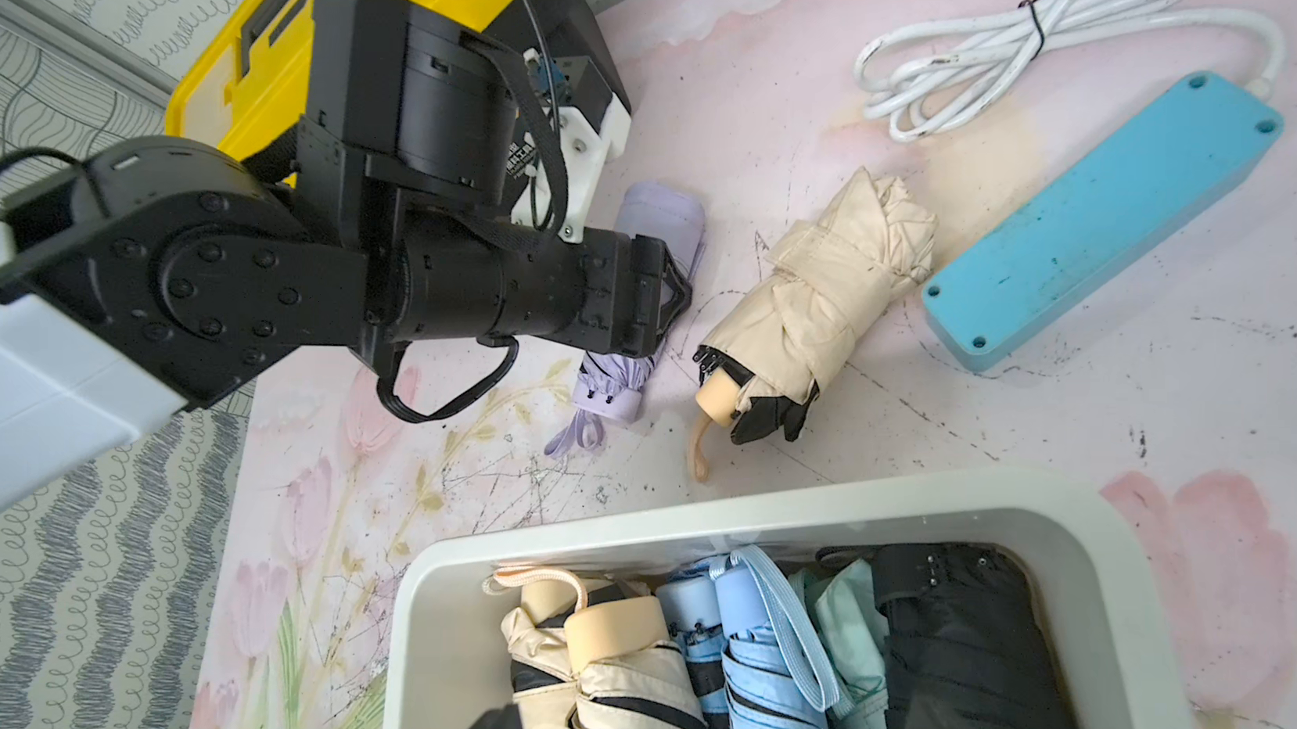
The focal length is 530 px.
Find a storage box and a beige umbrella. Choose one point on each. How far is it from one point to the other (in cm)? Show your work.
Storage box: at (1030, 511), depth: about 15.0 cm
Beige umbrella: at (853, 260), depth: about 28.5 cm
Offset across the image: about 10.9 cm
Depth offset = 28.5 - 15.0 = 13.5 cm
Distance = sqrt(offset across the image^2 + depth offset^2) = sqrt(10.9^2 + 13.5^2) = 17.4 cm
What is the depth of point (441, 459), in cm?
47.6
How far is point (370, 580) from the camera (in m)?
0.486
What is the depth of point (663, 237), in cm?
37.2
